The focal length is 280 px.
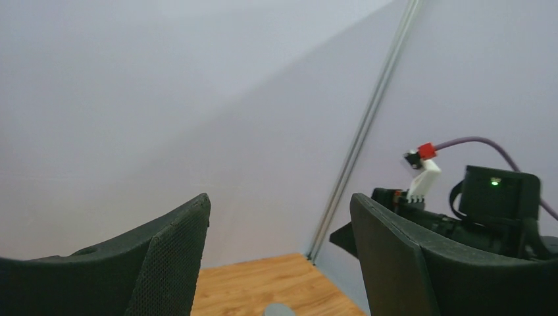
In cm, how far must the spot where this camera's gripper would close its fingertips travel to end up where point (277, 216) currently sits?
70.7

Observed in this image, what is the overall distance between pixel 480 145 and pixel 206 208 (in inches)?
30.59

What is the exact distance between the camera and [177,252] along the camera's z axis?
0.325 ft

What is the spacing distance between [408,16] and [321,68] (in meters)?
0.35

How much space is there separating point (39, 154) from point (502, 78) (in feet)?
3.16

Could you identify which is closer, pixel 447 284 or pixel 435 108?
pixel 447 284

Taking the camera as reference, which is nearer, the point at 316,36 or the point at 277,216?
the point at 316,36

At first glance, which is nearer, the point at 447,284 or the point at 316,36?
the point at 447,284

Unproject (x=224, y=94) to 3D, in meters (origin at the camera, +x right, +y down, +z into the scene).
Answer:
(-0.126, -0.139, 0.597)

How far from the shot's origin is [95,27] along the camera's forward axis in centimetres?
42.8

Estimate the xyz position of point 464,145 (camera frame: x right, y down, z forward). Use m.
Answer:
(0.466, -0.040, 0.725)

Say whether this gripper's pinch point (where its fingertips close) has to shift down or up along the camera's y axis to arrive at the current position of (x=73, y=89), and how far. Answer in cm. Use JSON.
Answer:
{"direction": "up", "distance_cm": 13.0}

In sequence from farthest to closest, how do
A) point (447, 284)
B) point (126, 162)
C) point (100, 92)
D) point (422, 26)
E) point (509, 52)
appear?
point (422, 26)
point (509, 52)
point (126, 162)
point (100, 92)
point (447, 284)

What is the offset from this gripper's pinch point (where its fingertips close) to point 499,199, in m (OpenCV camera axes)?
(0.235, 0.024, 0.156)

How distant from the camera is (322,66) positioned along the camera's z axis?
0.73 m

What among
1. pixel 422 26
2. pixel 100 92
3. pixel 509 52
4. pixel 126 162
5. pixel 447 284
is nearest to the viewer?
pixel 447 284

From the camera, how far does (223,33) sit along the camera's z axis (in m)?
0.55

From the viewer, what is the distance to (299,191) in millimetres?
866

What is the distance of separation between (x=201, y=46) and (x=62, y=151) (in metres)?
0.29

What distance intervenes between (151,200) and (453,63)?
827 millimetres

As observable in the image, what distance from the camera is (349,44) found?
765 millimetres

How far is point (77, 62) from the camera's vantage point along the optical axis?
429 millimetres

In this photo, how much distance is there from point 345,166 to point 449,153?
312mm

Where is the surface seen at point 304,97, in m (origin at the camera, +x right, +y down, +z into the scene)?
(0.054, -0.164, 0.738)

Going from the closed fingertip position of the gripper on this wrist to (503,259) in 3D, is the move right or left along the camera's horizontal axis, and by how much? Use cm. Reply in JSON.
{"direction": "right", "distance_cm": 5.2}

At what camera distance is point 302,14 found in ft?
2.10

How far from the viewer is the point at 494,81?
2.273 feet
